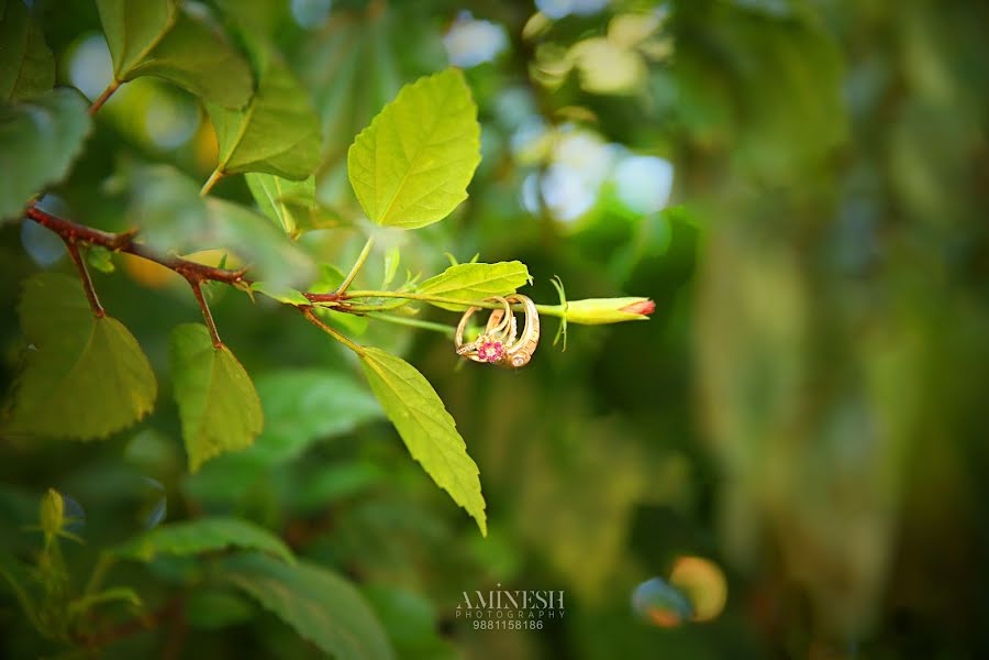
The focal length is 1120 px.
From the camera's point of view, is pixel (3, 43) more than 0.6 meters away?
nope

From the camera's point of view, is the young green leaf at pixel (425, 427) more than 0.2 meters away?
yep

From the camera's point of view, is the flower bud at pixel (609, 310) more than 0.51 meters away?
nope

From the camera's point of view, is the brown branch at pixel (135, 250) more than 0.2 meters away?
yep

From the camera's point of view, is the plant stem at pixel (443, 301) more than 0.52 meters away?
nope

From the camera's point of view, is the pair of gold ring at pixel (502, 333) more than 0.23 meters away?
yep

